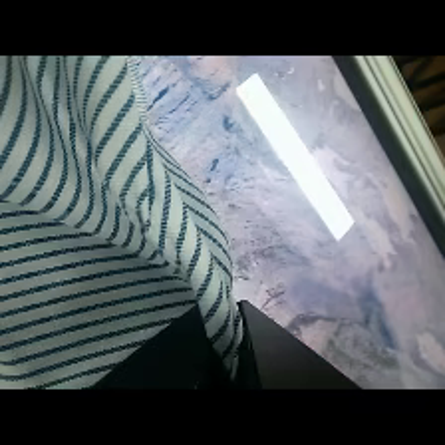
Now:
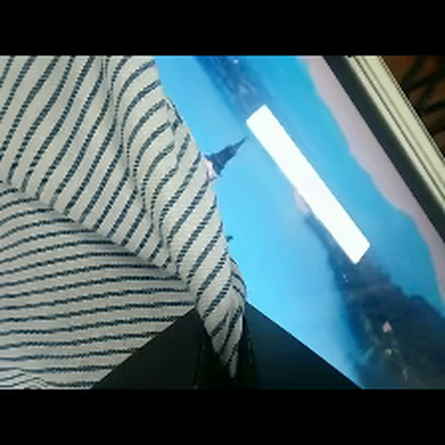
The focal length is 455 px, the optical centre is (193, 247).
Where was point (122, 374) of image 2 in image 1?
on the gripper
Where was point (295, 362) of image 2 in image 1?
on the gripper
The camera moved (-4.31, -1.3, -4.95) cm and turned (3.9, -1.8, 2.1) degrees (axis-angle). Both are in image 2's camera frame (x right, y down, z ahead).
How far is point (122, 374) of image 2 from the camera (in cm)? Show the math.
In image 1: it moves with the camera, so can't triangulate
Depth by eye ≈ 10.9 cm
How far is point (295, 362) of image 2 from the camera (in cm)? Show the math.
In image 1: it moves with the camera, so can't triangulate
Depth by eye ≈ 11.9 cm
